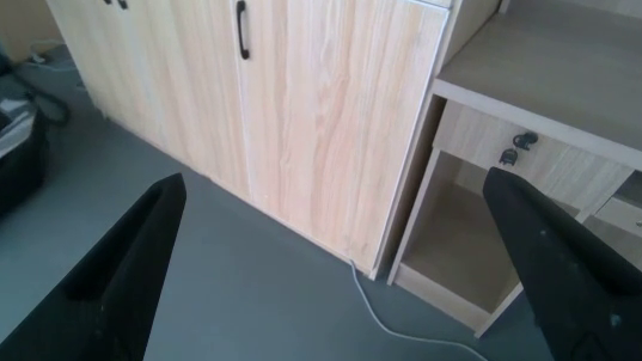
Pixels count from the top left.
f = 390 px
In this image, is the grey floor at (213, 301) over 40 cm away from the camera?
Yes
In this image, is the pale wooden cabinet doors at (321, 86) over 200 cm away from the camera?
No
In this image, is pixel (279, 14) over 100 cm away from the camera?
No
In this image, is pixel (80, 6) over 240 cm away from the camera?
No
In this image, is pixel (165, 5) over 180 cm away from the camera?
No
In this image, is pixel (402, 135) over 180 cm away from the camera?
No
